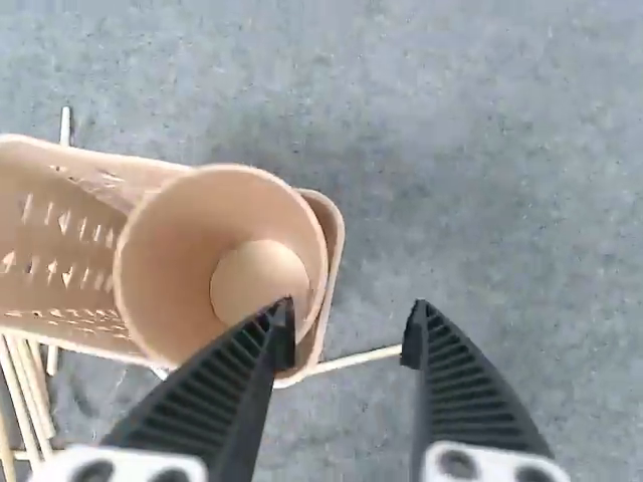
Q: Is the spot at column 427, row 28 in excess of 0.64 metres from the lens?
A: no
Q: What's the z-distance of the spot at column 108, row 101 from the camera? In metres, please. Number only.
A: 0.347
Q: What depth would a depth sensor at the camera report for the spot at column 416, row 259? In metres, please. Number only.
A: 0.331
